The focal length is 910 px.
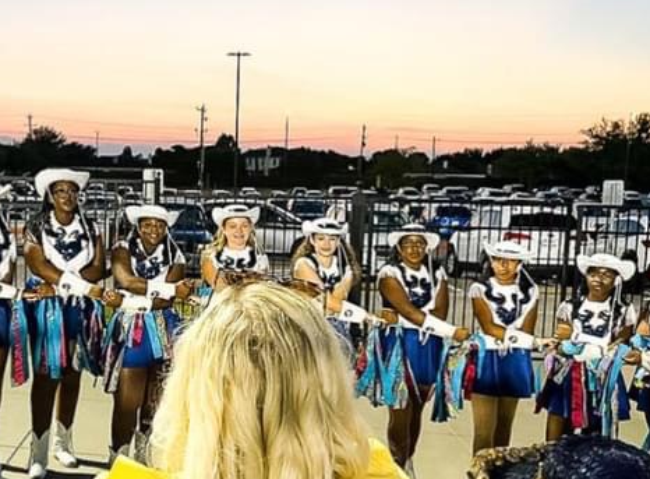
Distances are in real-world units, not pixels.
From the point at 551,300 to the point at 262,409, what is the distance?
38.0 feet

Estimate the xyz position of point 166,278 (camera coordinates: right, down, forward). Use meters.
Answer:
(-0.92, 0.23, 5.22)

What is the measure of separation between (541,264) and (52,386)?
10505 mm

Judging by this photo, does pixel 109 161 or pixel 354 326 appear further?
pixel 109 161

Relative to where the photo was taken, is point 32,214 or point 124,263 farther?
point 32,214

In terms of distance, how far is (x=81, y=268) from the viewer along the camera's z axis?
5204 mm

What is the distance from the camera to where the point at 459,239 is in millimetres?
13497

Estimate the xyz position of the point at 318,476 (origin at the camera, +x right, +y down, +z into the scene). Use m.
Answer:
(-0.01, 0.35, 1.35)

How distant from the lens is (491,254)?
521cm

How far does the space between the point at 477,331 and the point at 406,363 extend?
0.43 metres

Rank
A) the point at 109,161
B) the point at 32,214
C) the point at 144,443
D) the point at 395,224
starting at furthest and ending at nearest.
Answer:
1. the point at 109,161
2. the point at 395,224
3. the point at 32,214
4. the point at 144,443

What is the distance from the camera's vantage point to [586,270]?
5.21m

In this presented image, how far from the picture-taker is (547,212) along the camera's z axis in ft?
54.7

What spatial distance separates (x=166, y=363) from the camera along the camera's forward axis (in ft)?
16.4

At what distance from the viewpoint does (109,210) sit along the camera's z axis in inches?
359

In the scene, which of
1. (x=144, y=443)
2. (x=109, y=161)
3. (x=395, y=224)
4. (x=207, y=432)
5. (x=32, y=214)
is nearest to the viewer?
(x=207, y=432)

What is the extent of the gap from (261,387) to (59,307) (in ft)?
13.0

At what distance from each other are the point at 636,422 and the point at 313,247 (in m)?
2.96

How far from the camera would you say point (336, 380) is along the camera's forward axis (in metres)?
1.42

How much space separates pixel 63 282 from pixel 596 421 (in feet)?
9.93

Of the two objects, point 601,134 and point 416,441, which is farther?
point 601,134

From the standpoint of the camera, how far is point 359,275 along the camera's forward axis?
6.36m

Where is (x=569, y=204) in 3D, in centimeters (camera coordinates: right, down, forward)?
(225, -31, 901)
